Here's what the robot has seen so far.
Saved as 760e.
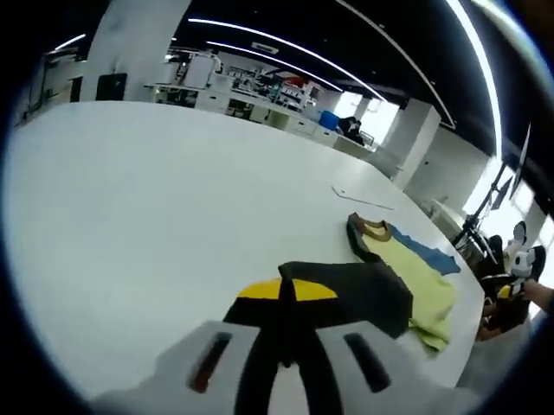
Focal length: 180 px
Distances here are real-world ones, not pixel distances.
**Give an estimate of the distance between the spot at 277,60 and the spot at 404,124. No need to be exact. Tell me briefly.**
Best guess: 4.7 meters.

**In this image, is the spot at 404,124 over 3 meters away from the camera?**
yes

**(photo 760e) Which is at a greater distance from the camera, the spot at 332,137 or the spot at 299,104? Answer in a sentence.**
The spot at 299,104 is the farther one.

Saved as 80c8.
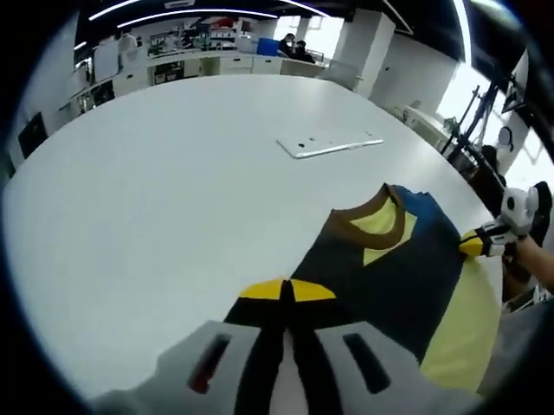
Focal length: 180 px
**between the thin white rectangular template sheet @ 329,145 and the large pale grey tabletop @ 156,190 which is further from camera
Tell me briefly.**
The thin white rectangular template sheet, by depth.

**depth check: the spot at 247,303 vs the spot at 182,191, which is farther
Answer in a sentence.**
The spot at 182,191 is the farther one.

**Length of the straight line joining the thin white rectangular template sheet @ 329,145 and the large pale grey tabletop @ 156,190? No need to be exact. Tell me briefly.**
Around 0.3 meters.

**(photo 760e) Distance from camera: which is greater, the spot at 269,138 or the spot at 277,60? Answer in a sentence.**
It would be the spot at 277,60.

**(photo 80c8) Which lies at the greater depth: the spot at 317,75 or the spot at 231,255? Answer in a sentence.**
That would be the spot at 317,75.

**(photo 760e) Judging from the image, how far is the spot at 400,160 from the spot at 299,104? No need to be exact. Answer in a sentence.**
It comes to 3.9 meters.

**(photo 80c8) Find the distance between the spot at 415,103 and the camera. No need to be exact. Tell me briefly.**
Close to 2.1 meters.

